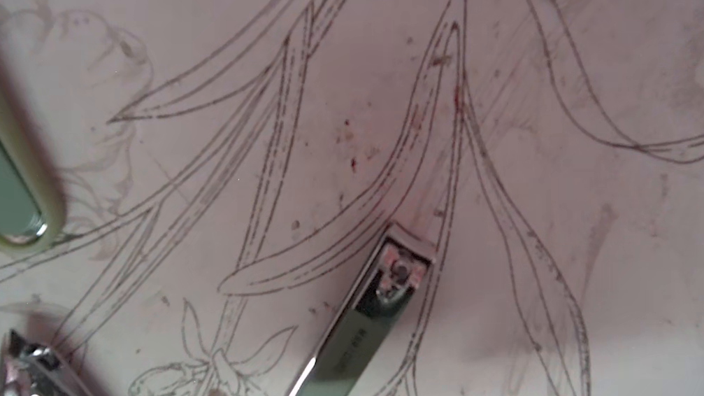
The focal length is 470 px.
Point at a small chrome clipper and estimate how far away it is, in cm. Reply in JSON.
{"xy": [388, 282], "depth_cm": 11.1}
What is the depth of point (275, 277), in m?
0.12
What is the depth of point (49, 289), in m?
0.12
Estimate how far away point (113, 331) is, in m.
0.12
